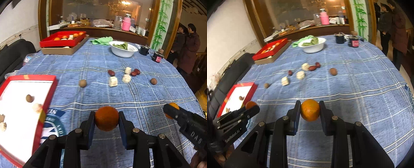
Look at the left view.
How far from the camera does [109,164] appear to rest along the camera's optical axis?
10.6 cm

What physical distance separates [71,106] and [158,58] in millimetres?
534

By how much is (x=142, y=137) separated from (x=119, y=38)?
888 mm

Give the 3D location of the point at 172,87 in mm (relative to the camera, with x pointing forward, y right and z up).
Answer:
(294, 304, -9)

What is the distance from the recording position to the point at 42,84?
234 millimetres

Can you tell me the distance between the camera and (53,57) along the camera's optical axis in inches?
14.99

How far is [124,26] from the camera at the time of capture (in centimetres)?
70.5

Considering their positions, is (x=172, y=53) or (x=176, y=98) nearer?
(x=176, y=98)

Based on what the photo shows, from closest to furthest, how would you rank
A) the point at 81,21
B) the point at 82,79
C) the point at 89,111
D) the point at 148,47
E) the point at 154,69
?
the point at 89,111 → the point at 82,79 → the point at 154,69 → the point at 148,47 → the point at 81,21

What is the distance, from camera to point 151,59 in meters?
0.488

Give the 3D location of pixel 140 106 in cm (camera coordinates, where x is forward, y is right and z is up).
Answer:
(21.3, 9.9, -6.0)

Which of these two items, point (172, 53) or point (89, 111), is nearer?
point (89, 111)

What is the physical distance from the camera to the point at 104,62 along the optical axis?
0.360m

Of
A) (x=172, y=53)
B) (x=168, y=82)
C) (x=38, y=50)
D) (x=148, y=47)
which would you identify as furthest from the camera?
(x=172, y=53)

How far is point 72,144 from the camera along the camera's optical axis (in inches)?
2.18

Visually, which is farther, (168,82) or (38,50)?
(38,50)

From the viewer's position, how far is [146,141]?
57mm

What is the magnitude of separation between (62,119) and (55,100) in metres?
0.065

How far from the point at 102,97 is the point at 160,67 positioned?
403 millimetres

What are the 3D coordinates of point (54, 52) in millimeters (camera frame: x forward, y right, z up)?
(392, -263, 175)

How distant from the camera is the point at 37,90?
0.693 ft

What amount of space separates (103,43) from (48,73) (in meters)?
0.399

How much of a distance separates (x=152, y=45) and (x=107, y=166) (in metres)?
1.156
